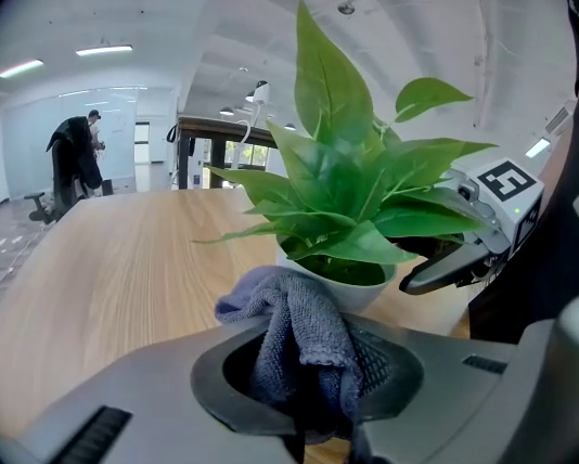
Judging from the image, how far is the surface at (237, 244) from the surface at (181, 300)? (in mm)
The distance is about 149 mm.
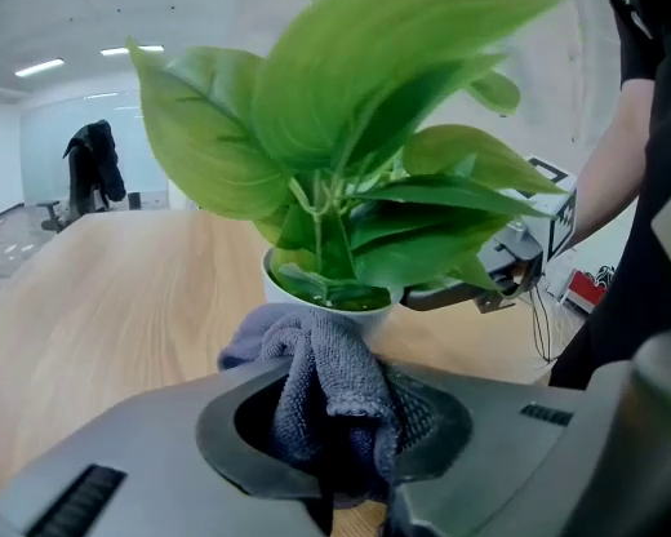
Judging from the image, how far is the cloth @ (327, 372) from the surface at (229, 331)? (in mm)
The distance is about 160 mm.
